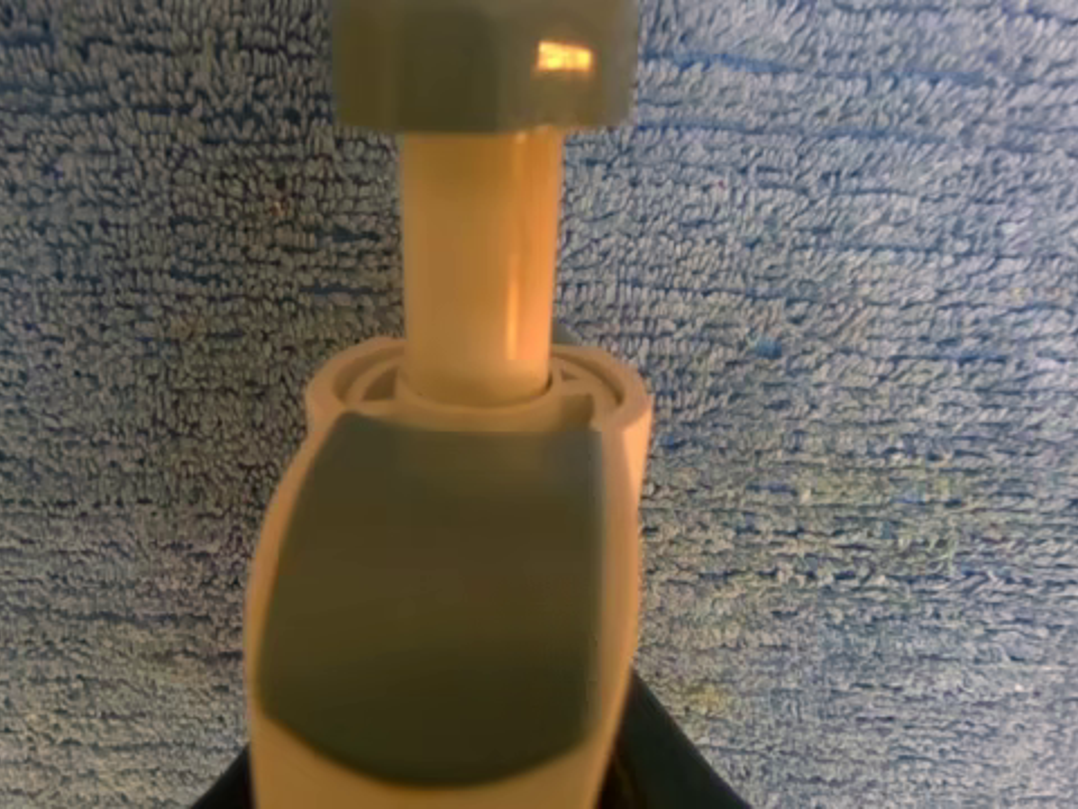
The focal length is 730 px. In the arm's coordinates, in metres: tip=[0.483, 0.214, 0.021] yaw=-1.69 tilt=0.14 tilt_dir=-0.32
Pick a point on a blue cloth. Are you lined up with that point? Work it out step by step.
Blue cloth: pixel (70, 225)
Spot straight below the gripper: (452, 558)
Error right in the image ≈ -0.056 m
Error up in the image ≈ 0.057 m
Image right, in the arm's axes = (cos(yaw), sin(yaw)) = (cos(-1.69), sin(-1.69)) = (-0.119, -0.993)
Image up, in the arm's axes = (-sin(yaw), cos(yaw)) = (0.993, -0.119)
Move = error right × image right + error up × image up = -0.056 × (-0.119, -0.993) + 0.057 × (0.993, -0.119) = (0.063, 0.049) m
Goal = tip + move = (0.483, 0.214) + (0.063, 0.049) = (0.546, 0.263) m
Length of the move = √(0.063² + 0.049²) = 0.080 m
Lined up (within 0.02 m)? 0.080 ≥ 0.02, so no
